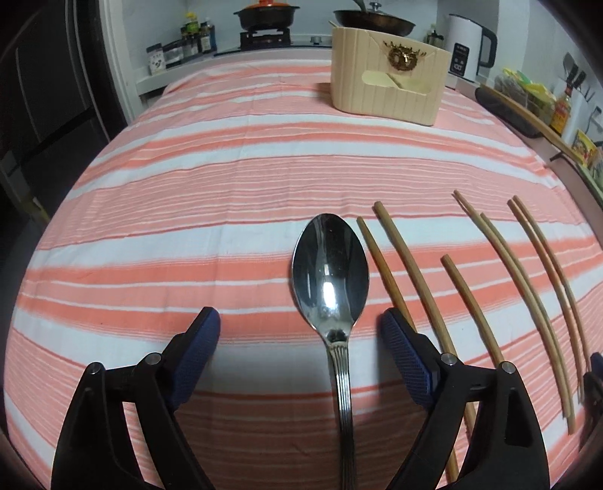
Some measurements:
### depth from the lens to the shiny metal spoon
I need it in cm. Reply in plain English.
Judging by eye, the shiny metal spoon is 11 centimetres from the camera.

